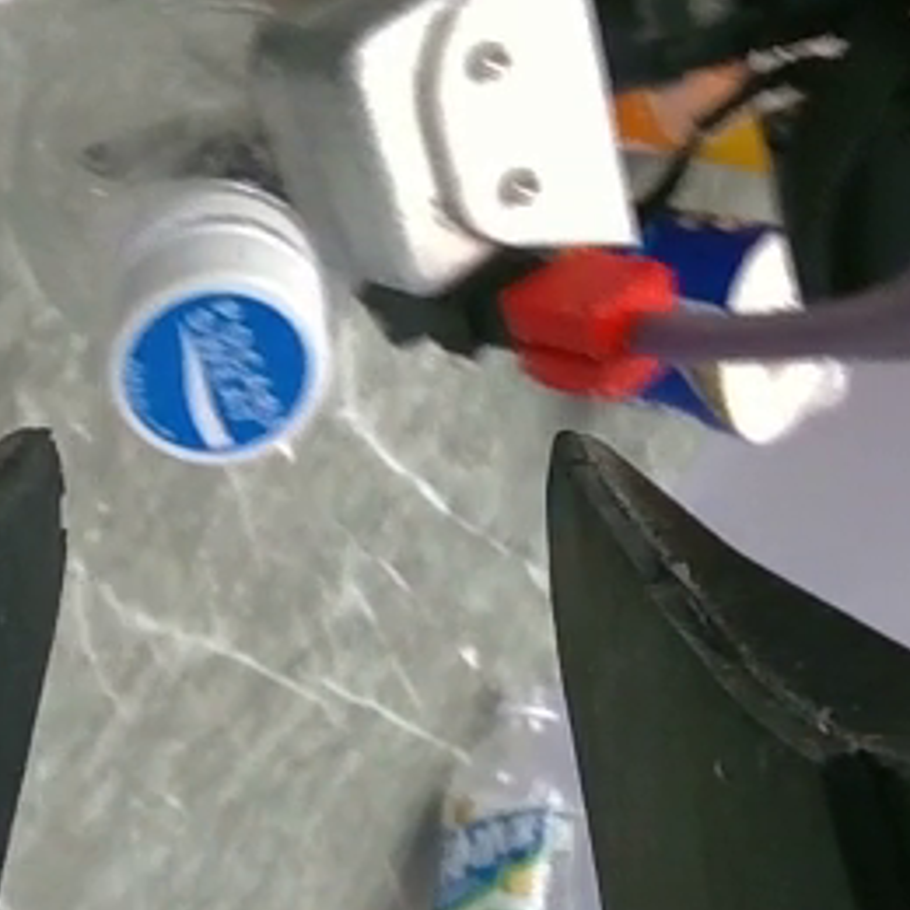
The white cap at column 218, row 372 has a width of 3 centimeters.
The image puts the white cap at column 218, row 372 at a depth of 18 centimeters.
